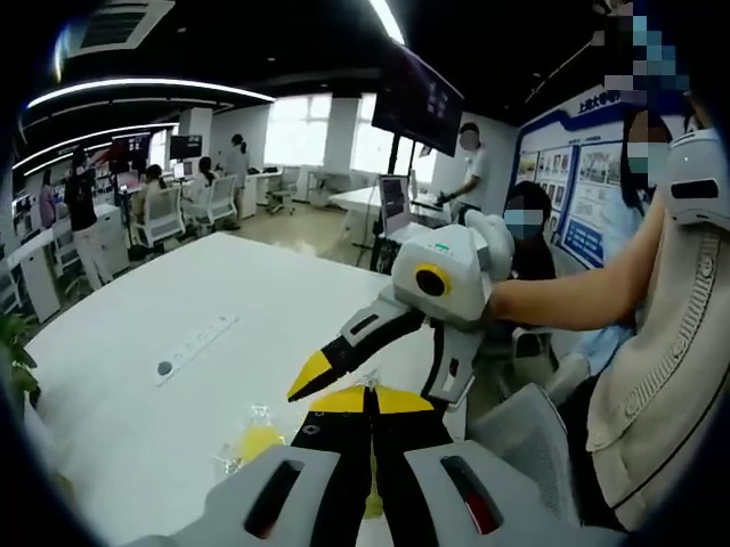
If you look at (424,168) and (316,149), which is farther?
(316,149)

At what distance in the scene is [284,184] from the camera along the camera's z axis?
444.2 cm

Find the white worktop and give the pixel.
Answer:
[136,343]

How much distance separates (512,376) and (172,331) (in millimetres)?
1814

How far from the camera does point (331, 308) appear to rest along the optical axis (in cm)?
65.8

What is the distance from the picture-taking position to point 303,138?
15.207 ft

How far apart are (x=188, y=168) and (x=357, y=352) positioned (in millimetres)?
3978

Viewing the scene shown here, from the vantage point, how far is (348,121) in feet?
14.213

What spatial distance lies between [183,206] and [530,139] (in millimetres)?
5105

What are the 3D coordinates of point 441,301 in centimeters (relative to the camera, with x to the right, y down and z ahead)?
(5.1, 2.0, 16.4)

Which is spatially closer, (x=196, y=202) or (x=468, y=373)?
(x=468, y=373)

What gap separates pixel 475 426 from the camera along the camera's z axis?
345 millimetres

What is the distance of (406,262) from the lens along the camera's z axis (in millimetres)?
165

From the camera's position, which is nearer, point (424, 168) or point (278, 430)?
point (278, 430)

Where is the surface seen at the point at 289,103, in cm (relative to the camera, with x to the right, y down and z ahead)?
(-184.6, -392.7, 433.7)

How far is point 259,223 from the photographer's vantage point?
366.0 cm

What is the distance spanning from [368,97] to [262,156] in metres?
2.832

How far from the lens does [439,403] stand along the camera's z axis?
14.8 centimetres
